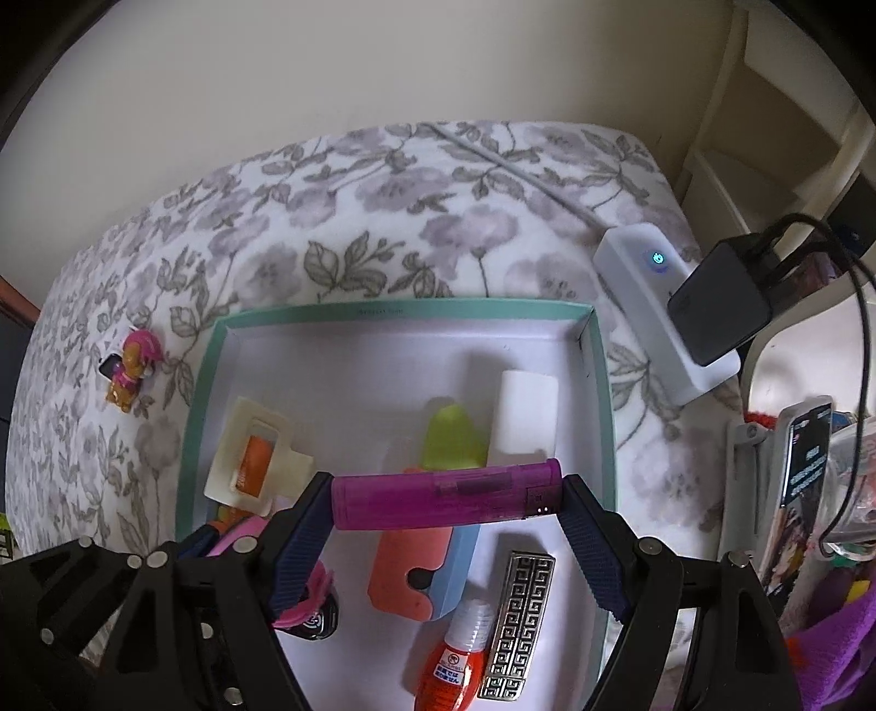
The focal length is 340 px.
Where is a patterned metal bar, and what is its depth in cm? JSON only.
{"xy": [518, 624], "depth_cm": 11.8}
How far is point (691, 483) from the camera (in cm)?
14.8
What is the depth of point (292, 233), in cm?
23.4
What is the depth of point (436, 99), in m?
0.26
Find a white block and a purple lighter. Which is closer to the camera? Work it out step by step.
White block: pixel (526, 416), depth ~ 12.7 cm
Purple lighter: pixel (447, 501), depth ~ 10.4 cm
Depths: 10.4 < 12.7
Closer to the camera: purple lighter
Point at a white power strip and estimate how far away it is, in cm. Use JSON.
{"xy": [657, 307], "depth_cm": 15.6}
